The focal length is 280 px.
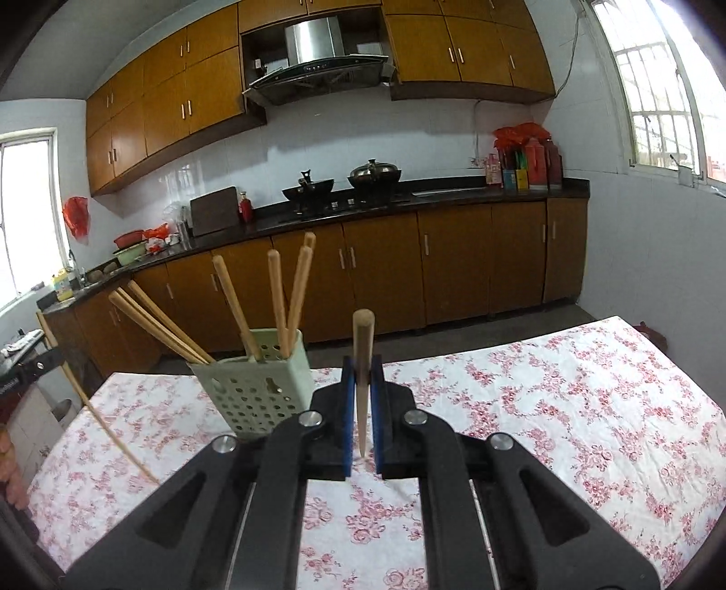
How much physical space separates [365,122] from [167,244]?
1.754 m

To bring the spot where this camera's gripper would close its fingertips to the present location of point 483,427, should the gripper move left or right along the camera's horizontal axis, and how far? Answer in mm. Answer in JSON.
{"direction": "right", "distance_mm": 150}

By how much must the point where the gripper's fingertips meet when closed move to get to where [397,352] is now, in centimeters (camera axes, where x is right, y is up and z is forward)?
(19.3, -27.4, 137.6)

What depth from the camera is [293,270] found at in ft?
4.730

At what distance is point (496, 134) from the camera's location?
1594 millimetres

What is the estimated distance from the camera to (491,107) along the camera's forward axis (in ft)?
5.054

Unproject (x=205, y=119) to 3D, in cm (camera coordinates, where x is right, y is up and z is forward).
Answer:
(-95.6, 108.4, 125.1)

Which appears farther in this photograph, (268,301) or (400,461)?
(268,301)

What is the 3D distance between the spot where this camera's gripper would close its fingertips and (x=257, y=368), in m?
0.169

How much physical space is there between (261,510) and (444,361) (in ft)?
1.373

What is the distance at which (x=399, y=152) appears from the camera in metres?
1.707

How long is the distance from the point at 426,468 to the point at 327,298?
4.804ft

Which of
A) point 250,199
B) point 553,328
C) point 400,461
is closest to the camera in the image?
point 400,461

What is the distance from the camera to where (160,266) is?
1408 mm

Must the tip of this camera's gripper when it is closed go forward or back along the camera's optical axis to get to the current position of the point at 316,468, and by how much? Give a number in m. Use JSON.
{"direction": "back", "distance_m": 0.063}

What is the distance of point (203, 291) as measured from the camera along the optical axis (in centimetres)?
147.6

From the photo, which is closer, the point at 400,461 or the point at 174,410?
the point at 400,461

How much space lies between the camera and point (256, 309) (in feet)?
5.006

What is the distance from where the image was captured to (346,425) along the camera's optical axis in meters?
0.080

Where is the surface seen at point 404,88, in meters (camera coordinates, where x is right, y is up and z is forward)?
(0.261, 1.258, 1.334)

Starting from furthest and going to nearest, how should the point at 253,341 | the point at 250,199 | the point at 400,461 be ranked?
the point at 250,199 → the point at 253,341 → the point at 400,461

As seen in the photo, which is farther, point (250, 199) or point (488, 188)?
point (250, 199)

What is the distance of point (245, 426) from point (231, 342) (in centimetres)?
148.3

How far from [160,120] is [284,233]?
4.226 ft

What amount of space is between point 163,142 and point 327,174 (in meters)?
1.201

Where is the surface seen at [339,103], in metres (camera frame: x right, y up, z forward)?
(-0.156, 1.315, 1.572)

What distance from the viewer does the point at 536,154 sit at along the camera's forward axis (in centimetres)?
132.5
